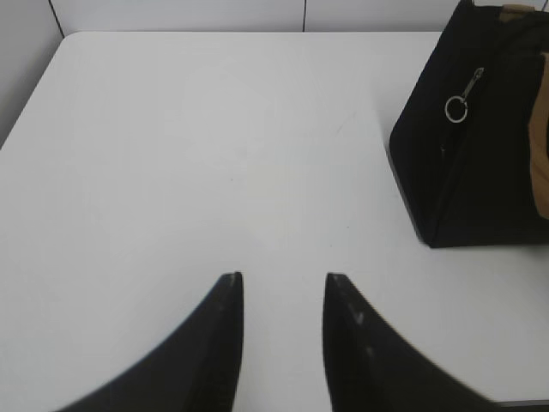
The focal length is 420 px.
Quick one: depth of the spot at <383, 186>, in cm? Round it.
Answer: 42 cm
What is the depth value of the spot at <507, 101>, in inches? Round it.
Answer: 12 in
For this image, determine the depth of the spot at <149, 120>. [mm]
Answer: 480 mm
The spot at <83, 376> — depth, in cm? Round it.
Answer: 29 cm
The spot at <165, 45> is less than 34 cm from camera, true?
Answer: no
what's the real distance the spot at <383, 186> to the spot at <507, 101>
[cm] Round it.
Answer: 14 cm
